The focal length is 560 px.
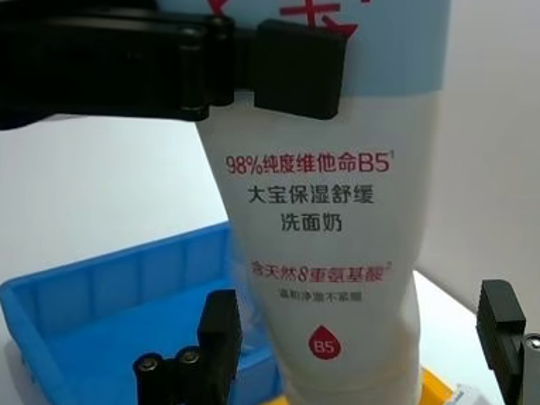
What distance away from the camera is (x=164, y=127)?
924 millimetres

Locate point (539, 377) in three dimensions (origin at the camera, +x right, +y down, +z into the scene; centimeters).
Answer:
(7.3, 4.7, 13.9)

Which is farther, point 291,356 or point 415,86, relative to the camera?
point 291,356

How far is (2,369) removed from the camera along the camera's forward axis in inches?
19.08

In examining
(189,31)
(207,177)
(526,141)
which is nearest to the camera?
(189,31)

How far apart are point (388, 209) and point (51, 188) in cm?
67.5

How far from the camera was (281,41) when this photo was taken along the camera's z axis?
118mm

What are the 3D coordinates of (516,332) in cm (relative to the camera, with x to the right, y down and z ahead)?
(7.5, 4.0, 16.0)

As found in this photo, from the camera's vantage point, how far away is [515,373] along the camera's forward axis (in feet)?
0.478

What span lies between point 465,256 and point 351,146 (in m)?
0.509

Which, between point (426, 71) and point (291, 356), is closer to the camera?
point (426, 71)

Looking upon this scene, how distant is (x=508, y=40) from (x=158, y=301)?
1.380 ft

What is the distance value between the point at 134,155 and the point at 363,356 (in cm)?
71.5

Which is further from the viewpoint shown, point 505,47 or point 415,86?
point 505,47

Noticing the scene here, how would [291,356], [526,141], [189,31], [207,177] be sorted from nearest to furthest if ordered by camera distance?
[189,31] < [291,356] < [526,141] < [207,177]

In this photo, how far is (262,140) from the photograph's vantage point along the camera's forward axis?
0.443 feet

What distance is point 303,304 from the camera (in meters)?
0.156

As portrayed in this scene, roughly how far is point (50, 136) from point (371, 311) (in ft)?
2.610

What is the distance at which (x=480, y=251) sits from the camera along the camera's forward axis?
0.576 metres

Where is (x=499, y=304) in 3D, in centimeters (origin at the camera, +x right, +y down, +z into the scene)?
(7.2, 3.2, 16.6)

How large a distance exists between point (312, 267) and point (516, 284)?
469mm

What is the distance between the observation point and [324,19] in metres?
0.118

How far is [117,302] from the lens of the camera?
0.549 m
